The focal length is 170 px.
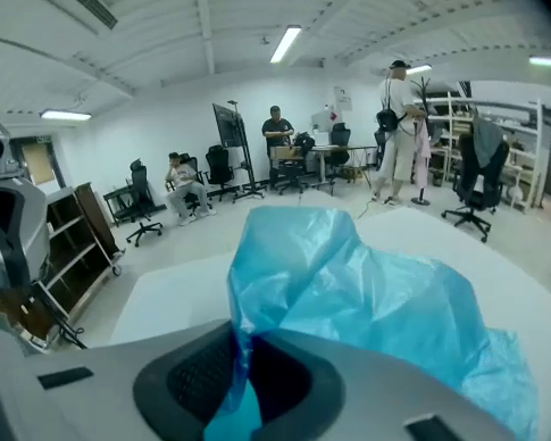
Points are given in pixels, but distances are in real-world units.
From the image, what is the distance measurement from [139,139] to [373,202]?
4.671 m

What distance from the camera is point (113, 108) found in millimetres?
2515

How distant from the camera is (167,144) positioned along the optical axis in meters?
3.178

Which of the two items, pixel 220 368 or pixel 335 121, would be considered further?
pixel 335 121

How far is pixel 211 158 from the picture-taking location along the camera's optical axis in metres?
3.474

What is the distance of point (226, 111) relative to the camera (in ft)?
8.370

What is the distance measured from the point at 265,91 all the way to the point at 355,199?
2989 millimetres

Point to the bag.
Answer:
(367, 291)

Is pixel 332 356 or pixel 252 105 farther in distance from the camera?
pixel 252 105

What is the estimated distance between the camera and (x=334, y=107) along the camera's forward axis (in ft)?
12.089

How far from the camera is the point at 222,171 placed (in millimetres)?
3488

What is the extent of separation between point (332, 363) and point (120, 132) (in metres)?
4.858

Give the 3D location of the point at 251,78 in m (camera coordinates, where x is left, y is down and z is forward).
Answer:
(0.399, -3.133, 3.232)

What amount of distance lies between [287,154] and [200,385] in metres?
3.198

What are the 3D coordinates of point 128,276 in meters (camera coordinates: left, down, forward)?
(1.599, 0.600, 1.394)

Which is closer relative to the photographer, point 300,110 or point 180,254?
point 180,254

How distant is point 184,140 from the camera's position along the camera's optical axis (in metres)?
3.269

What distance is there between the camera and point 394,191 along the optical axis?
226.2 centimetres
